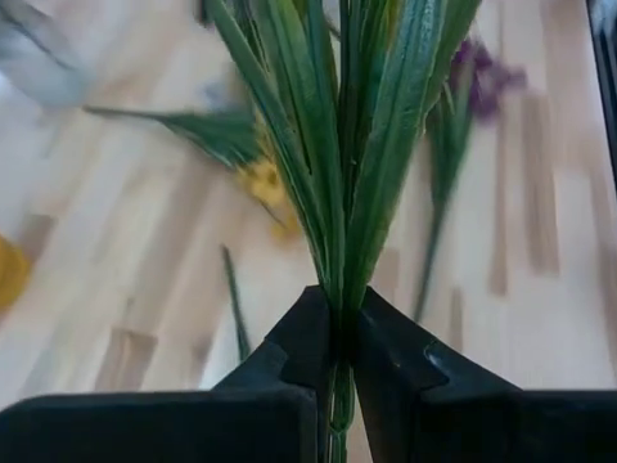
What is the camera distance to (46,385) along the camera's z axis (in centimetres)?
30.8

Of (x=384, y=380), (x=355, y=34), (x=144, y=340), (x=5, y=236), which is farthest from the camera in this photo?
(x=5, y=236)

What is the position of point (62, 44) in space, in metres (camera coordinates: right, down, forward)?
(-0.251, -0.190, 0.416)

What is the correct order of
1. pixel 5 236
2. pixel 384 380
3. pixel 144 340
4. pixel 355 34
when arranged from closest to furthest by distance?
pixel 384 380
pixel 355 34
pixel 144 340
pixel 5 236

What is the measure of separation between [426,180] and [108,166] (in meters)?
0.309

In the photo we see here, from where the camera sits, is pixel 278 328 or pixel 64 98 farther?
pixel 64 98

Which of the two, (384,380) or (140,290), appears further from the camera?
(140,290)

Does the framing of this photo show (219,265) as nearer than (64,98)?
Yes

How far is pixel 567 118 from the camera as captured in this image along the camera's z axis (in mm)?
431

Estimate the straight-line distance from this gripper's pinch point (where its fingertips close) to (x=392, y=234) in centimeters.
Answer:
26.8

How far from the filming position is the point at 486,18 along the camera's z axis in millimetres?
508

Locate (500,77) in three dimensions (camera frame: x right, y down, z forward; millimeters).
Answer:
(210, -168, 458)

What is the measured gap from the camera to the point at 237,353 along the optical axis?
0.320m

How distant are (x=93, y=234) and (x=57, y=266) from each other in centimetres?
4.0

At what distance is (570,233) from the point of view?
368mm

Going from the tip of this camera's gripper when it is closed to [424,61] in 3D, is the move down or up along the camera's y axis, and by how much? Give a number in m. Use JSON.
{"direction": "up", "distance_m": 0.057}

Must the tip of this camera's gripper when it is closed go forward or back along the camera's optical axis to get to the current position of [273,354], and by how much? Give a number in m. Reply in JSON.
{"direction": "back", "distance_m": 0.041}

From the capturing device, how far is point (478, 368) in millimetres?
65

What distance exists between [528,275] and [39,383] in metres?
0.399

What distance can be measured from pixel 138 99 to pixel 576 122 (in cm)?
46.2

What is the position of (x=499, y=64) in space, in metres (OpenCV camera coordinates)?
(0.213, -0.186, 0.467)

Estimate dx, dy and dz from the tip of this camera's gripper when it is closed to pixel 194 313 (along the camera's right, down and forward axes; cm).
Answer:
(-10.0, 4.6, 22.5)

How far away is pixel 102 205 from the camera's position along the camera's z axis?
386 mm

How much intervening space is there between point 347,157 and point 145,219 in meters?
0.321

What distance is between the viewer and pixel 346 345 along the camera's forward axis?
9.6 centimetres

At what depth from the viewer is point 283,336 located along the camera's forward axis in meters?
0.076

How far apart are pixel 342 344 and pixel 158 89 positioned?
44.1 centimetres
